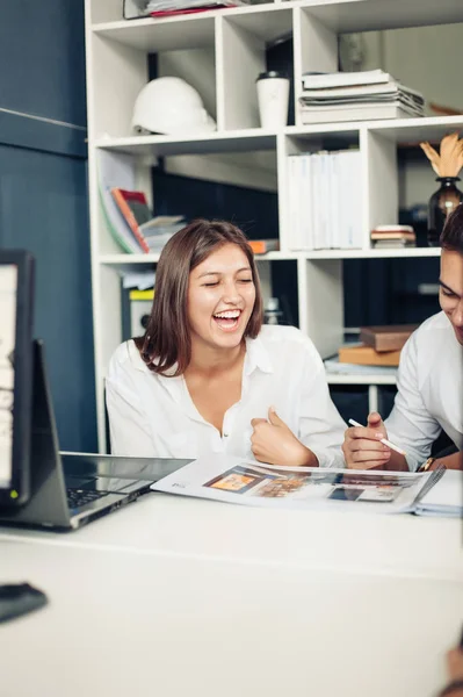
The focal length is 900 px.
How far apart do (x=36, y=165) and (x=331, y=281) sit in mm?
985

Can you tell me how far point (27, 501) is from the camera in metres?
1.17

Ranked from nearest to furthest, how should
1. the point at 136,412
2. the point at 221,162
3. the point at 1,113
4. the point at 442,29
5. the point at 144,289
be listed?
1. the point at 136,412
2. the point at 1,113
3. the point at 144,289
4. the point at 221,162
5. the point at 442,29

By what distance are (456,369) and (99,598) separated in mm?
1310

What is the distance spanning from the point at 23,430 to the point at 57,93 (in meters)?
1.96

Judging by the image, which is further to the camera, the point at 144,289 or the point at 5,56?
the point at 144,289

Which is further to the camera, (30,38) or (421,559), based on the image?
(30,38)

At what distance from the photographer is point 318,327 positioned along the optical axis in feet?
9.11

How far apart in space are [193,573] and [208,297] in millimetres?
1162

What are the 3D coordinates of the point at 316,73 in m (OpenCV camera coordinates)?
(0.24, -0.79, 2.60)

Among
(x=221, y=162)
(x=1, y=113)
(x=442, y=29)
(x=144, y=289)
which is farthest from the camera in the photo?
(x=442, y=29)

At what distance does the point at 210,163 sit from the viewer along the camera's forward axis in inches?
136

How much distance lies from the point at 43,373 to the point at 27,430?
9cm

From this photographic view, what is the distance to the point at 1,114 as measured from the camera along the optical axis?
2.48m

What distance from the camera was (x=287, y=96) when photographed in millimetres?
2705

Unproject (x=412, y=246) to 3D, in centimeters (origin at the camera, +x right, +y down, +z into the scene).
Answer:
(55, -31, 273)

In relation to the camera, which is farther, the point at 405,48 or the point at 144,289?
the point at 405,48

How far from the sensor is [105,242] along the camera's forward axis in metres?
2.87

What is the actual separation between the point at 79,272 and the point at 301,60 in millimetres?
948

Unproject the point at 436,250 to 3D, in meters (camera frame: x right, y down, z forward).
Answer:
(0.58, -0.28, 2.53)

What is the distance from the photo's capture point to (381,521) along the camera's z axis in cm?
122

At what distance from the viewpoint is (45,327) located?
8.91 feet

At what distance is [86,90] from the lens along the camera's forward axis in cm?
291
